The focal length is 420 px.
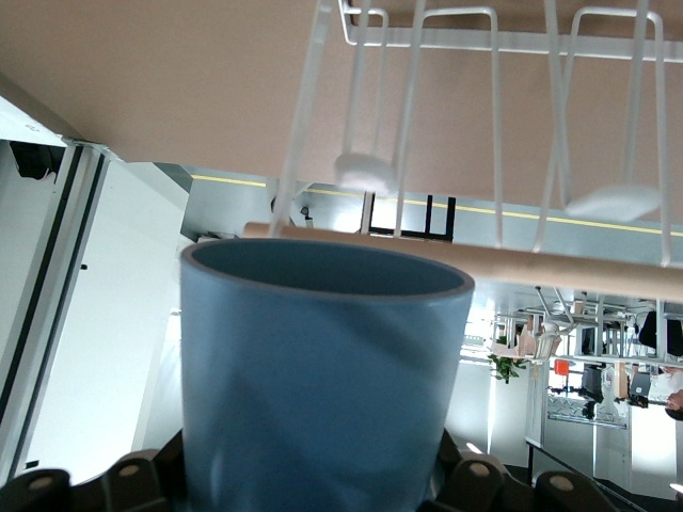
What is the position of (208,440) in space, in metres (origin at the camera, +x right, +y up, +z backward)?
(-0.030, -0.040, -0.091)

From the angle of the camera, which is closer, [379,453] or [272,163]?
[379,453]

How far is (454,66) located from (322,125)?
0.482ft

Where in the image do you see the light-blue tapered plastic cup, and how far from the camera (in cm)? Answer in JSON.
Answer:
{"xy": [321, 372], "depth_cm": 8.0}

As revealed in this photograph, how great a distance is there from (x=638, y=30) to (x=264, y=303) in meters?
0.273

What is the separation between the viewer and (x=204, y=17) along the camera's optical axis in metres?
0.279

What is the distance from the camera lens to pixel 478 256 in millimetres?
167

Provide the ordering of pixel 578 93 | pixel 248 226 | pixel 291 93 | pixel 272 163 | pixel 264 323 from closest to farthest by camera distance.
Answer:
pixel 264 323 < pixel 248 226 < pixel 578 93 < pixel 291 93 < pixel 272 163

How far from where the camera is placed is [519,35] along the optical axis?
0.831 ft

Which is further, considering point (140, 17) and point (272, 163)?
point (272, 163)

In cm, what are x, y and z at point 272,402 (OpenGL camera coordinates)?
(-1.4, -2.8, -8.2)

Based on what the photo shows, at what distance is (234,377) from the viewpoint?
0.083 meters

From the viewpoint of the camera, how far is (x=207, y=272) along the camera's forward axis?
83 millimetres

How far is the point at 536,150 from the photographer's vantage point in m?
0.394

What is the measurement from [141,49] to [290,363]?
1.131ft

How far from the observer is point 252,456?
8.6 cm

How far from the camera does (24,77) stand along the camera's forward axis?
39.8 cm

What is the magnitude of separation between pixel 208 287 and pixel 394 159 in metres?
0.271
